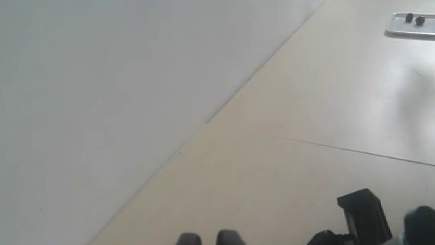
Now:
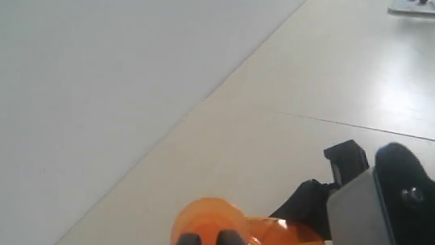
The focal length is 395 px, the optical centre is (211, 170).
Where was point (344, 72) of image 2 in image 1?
[344, 96]
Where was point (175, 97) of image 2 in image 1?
[177, 125]
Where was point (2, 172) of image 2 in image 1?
[8, 213]
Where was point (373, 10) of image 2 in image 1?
[370, 31]
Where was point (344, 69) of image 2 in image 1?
[344, 93]
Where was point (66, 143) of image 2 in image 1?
[71, 178]
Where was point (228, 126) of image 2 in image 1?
[231, 152]
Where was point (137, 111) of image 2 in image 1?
[140, 141]
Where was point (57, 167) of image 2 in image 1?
[62, 202]
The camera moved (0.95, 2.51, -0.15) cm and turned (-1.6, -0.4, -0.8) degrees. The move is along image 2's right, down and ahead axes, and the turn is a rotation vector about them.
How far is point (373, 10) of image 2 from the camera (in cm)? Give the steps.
Match in image 1: (370, 31)
Lens distortion: small
With the camera's turn undone = (370, 31) rotated by (1.6, 0.4, 0.8) degrees = (377, 20)
Disparity in y = 20 - 10 = 10 px
Pixels from centre = 20 - 170 = -150 px
Depth = (focal length × move down - pixels from centre × move ahead) / disparity = (395 × 2.51 - (-150) × (-0.15)) / 10 = (991.45 - 22.5) / 10 = 968.95 / 10 = 96.9 cm
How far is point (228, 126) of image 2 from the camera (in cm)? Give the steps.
Match in image 1: (231, 152)
Lens distortion: small
With the camera's turn undone = (231, 152) rotated by (1.6, 0.4, 0.8) degrees = (234, 141)
Disparity in y = 141 - 126 = 15 px
Pixels from centre = 141 - 170 = -29 px
Depth = (focal length × move down - pixels from centre × move ahead) / disparity = (395 × 2.51 - (-29) × (-0.15)) / 15 = (991.45 - 4.35) / 15 = 987.1 / 15 = 65.8 cm
